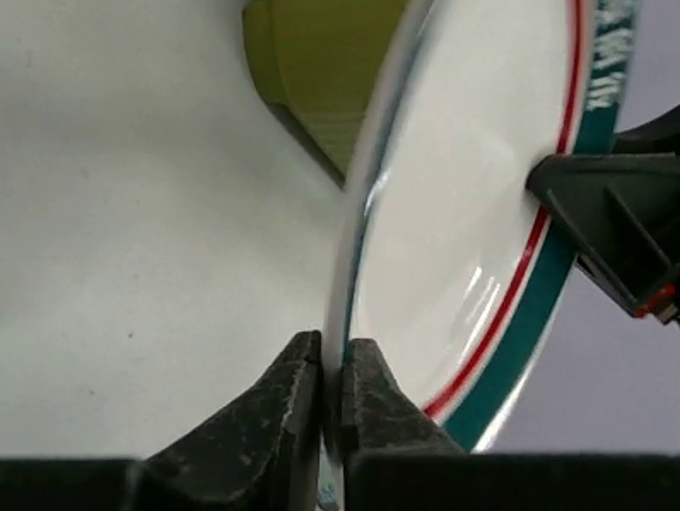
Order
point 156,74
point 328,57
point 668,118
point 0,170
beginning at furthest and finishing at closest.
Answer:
point 328,57 > point 156,74 > point 668,118 > point 0,170

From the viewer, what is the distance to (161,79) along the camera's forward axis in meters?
0.38

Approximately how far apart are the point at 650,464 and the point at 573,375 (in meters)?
0.89

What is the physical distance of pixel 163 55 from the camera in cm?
37.7

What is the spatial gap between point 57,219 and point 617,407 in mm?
753

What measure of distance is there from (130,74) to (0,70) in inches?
3.30

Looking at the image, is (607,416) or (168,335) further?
(607,416)

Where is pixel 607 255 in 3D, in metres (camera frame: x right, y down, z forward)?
(0.112, 0.000, 0.277)

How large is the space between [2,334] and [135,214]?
10.1 centimetres

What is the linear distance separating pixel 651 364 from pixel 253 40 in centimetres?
64.5

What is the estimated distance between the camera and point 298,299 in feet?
1.77

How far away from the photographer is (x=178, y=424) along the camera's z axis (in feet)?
0.31

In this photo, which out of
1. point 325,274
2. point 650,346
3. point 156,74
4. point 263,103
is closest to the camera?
point 156,74

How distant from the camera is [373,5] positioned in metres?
0.41

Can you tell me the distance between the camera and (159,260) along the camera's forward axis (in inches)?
14.66

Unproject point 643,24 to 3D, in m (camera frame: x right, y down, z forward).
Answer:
(0.370, -0.281, 0.810)

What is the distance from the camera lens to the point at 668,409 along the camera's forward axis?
0.82m

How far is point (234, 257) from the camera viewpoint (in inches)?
17.65

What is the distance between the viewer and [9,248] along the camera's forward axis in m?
0.28

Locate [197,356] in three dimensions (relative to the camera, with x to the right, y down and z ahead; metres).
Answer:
(-0.085, 0.061, 0.404)

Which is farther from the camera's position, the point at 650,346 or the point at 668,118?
the point at 650,346

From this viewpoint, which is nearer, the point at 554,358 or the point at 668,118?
the point at 668,118

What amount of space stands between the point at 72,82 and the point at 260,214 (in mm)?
190
